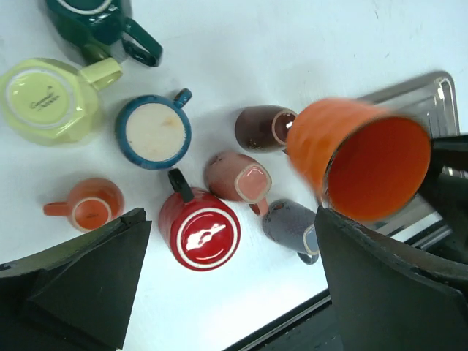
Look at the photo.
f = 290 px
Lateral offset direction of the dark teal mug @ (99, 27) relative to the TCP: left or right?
Left.
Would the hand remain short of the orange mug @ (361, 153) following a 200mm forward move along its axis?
No.
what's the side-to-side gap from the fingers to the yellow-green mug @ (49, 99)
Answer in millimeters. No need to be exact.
Left by 149mm.
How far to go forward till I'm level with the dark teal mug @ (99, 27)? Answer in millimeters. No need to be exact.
172mm.
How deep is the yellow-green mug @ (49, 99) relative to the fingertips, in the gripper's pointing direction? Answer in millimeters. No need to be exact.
113mm.
